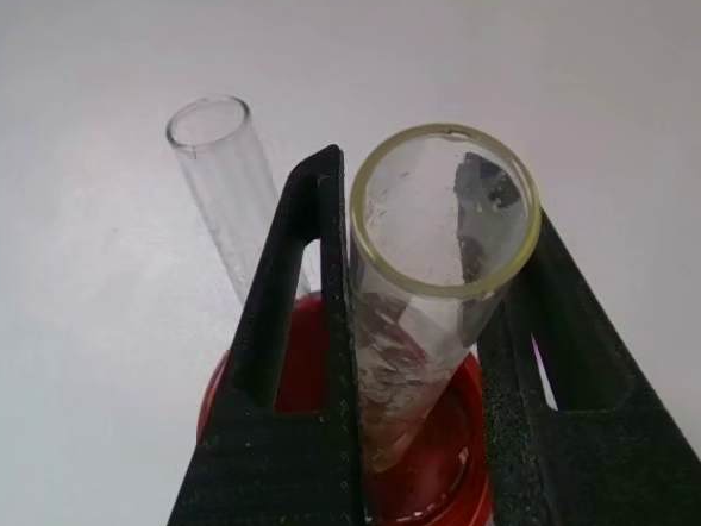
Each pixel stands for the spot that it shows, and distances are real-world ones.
Can you measure the point at <243, 67> to the point at <634, 432>? Roughly is fine. Use a full sentence. A straight line from the point at <243, 67> to the point at <634, 432> would be 292 mm long.
i need the depth for the point at <187, 451>
Roughly is fine. Use a full sentence. The camera sees the point at <187, 451> at a depth of 309 mm.
What's the z-distance of the point at <583, 11> from the camera? Roughly is fine. Use a full sentence. From where the picture was taken, the point at <583, 11> is about 321 mm away.
Estimate depth: the point at <243, 67>. Roughly is fine. Tell me briefly. The point at <243, 67> is at a depth of 341 mm.
